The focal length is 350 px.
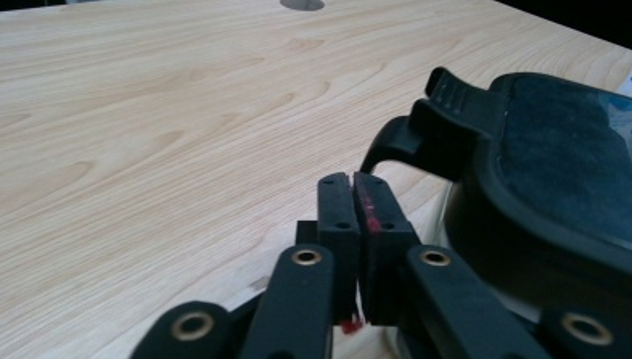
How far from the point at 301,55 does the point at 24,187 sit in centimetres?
21.2

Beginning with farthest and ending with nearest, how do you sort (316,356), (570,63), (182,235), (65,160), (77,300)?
(570,63) > (65,160) > (182,235) > (77,300) > (316,356)

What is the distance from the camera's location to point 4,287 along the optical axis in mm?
134

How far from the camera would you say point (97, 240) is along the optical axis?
0.15 meters

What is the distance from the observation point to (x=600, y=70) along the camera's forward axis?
334mm

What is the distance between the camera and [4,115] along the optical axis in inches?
8.14

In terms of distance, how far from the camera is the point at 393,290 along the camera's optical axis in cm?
7.8

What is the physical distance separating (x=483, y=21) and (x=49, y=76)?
1.398 ft

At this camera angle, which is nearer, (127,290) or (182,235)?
(127,290)

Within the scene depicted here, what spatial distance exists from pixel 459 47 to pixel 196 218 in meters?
0.30

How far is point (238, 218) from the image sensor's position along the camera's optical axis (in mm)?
169

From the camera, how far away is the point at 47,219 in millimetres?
158

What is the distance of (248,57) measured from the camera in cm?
28.6

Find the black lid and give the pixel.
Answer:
(554, 176)

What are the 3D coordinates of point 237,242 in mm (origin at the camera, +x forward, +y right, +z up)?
(159, -36, -29)

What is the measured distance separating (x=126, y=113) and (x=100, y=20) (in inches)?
6.10

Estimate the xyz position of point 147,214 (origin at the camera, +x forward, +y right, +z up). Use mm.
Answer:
(165, -80, -17)

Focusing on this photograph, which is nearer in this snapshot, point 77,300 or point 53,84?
point 77,300
